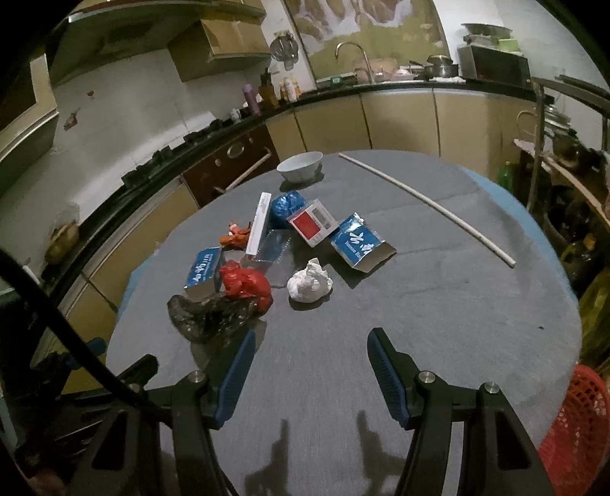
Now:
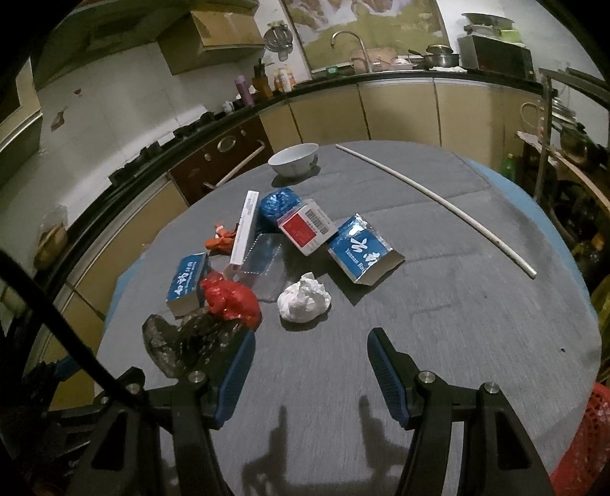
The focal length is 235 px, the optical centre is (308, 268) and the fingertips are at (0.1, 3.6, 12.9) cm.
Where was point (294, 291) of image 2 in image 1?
[302, 276]
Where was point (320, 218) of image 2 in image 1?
[324, 215]
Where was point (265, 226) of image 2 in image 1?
[275, 224]
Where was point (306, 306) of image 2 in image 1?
[312, 286]
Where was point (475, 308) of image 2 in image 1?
[457, 291]
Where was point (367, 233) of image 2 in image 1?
[363, 228]
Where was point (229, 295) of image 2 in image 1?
[245, 278]
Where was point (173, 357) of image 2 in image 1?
[196, 328]
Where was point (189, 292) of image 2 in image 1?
[207, 279]
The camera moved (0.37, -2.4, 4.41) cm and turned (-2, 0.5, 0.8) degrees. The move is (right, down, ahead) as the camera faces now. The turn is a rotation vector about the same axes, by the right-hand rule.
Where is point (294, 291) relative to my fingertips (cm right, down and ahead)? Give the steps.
Same point in image 1: (302, 276)
Lens distortion: small
Without the rotation = (302, 276) rotated by (2, -0.5, -0.8) degrees = (300, 268)
Parallax in y = 268 - 291 = -23 px
Pixels from centre = 268 - 268 = 0 px
Depth = (focal length × move down - pixels from centre × move ahead) / parallax = (235 × (-2.4) - 0 × 4.41) / (-23) = (-564 - 0) / (-23) = -564 / (-23) = 24.5 cm
Right of the camera = (x - centre x) × depth / focal length = (294 - 308) × 24.5 / 235 = -1.5 cm
Down from the camera = (y - centre y) × depth / focal length = (291 - 268) × 24.5 / 235 = 2.4 cm
Offset = (right, down, depth) - fingertips = (-1.5, 2.4, 24.5) - (0.1, 3.6, 12.9) = (-1.6, -1.2, 11.6) cm
Between the fingers? no
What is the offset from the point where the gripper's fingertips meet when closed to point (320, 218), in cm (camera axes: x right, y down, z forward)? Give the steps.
Same point in image 1: (324, 215)
Lens distortion: small
Without the rotation = (324, 215) rotated by (2, -0.5, -0.8) degrees = (321, 206)
Parallax in y = 206 - 218 = -12 px
Pixels from centre = 206 - 268 = -62 px
Depth = (focal length × move down - pixels from centre × move ahead) / parallax = (235 × (-2.4) - (-62) × 4.41) / (-12) = (-564 - (-273.42)) / (-12) = -290.58 / (-12) = 24.2 cm
Right of the camera = (x - centre x) × depth / focal length = (320 - 308) × 24.2 / 235 = 1.2 cm
Down from the camera = (y - centre y) × depth / focal length = (218 - 268) × 24.2 / 235 = -5.1 cm
Offset = (right, down, depth) - fingertips = (1.2, -5.1, 24.2) - (0.1, 3.6, 12.9) = (1.1, -8.7, 11.3) cm
Between the fingers? no
